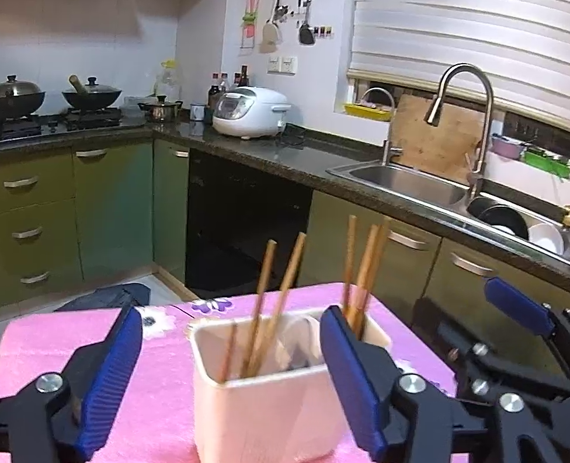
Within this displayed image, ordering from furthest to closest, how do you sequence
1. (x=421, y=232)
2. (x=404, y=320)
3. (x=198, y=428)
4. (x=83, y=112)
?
(x=83, y=112) → (x=404, y=320) → (x=421, y=232) → (x=198, y=428)

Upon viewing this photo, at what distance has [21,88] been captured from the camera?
1128 mm

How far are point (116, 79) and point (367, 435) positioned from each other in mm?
2190

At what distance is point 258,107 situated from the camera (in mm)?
1393

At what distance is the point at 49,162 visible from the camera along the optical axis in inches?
47.11

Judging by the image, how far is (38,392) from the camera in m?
0.062

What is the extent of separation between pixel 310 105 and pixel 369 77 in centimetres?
31.9

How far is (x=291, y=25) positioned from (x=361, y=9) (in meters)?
0.374

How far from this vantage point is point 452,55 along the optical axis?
1.229 meters

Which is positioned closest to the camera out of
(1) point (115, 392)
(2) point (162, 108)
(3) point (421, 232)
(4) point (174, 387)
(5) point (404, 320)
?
(1) point (115, 392)

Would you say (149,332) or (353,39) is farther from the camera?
(353,39)

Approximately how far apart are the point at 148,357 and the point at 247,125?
3.769 feet

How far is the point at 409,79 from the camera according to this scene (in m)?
1.373

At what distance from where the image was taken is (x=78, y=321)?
0.434 m

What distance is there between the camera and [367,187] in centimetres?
99.9

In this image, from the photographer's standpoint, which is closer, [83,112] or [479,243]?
[479,243]

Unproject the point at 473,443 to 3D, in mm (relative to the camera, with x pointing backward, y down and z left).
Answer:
(-63, 47, -45)

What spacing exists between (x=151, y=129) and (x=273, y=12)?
2.901ft

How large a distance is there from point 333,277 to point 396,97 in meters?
0.882

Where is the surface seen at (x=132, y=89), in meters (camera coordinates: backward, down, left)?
(-1.888, -0.859, 0.890)

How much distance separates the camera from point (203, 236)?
57.91 inches

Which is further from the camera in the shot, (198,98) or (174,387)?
(198,98)

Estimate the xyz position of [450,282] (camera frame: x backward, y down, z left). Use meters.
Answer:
(-0.835, 0.127, -0.422)
